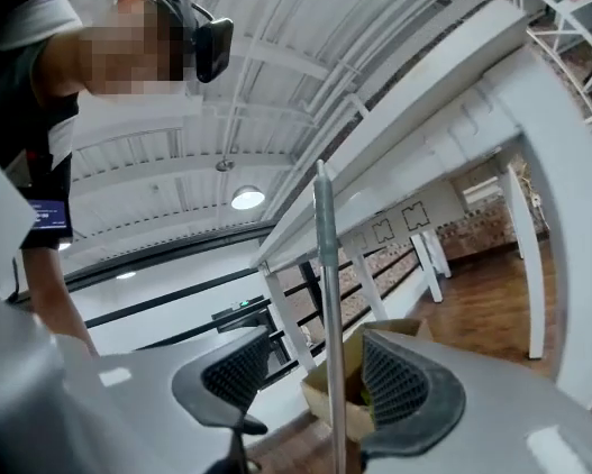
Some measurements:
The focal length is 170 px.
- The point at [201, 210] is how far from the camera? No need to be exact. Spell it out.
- three hundred seventy-nine centimetres
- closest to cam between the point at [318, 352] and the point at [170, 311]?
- the point at [318, 352]
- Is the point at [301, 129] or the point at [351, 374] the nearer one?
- the point at [351, 374]
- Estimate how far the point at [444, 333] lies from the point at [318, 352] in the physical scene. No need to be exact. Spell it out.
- seventy centimetres
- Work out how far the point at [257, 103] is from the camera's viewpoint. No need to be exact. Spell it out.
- one hundred seventy-five centimetres
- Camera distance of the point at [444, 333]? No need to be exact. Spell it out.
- sixty-one centimetres
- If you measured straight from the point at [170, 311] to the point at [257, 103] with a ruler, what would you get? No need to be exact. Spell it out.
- five hundred twenty-nine centimetres
